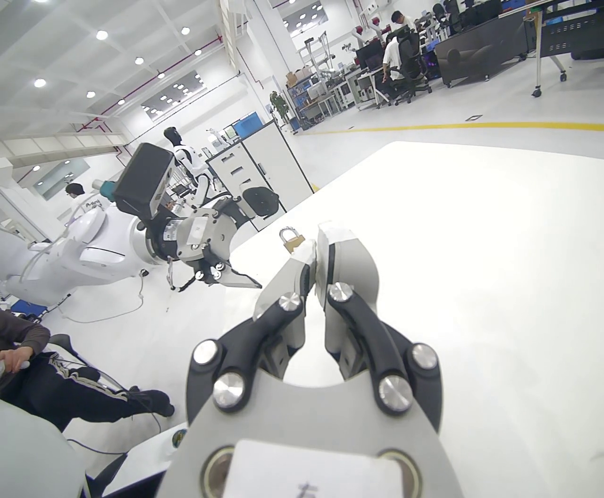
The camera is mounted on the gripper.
<question>Could you work out the distance between pixel (289,217) and pixel (114,368), in meters? Round it.</question>
<answer>2.26 m</answer>
<question>the depth at pixel (210,85), in meters? Round it.</question>
<answer>5.55 m</answer>
<question>What's the depth of pixel (322,376) in this frame, in meters? Round it.</question>
<answer>0.24 m</answer>
<question>please estimate depth for pixel (456,170)
[meters] Round it.</question>
<answer>0.41 m</answer>
